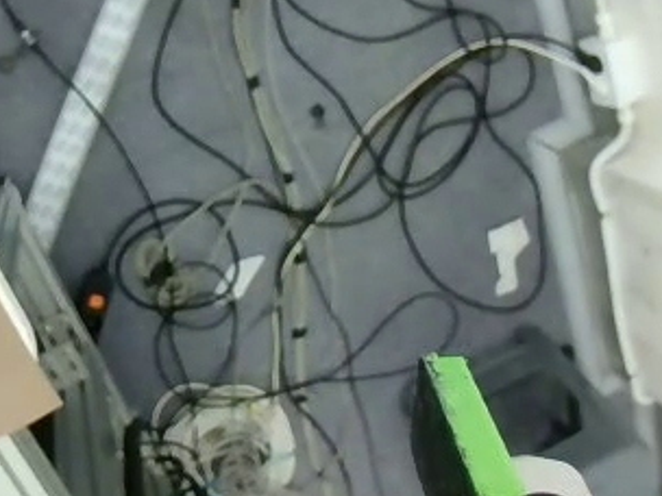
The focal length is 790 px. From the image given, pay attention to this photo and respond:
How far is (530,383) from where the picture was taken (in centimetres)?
150.1

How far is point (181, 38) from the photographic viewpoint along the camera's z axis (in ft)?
3.943

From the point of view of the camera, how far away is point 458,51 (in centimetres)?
135.9

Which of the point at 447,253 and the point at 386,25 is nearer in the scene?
the point at 386,25

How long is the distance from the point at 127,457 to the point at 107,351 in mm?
343

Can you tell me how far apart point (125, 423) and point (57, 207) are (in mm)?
368

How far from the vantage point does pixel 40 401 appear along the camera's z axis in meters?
0.391

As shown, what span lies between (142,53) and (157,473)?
0.706 m

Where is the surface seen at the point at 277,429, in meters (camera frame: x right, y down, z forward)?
(-0.093, 0.334, 1.429)

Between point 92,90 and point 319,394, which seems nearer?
point 92,90

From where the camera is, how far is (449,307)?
4.932 ft

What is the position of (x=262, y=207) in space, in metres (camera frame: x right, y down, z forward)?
(-0.114, -0.067, 1.322)

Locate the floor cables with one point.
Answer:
(275, 151)

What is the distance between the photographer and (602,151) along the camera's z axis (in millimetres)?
1397

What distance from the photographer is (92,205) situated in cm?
123.1

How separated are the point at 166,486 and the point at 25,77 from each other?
724 mm

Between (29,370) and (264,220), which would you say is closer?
(29,370)

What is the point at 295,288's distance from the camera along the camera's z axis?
1.384 meters
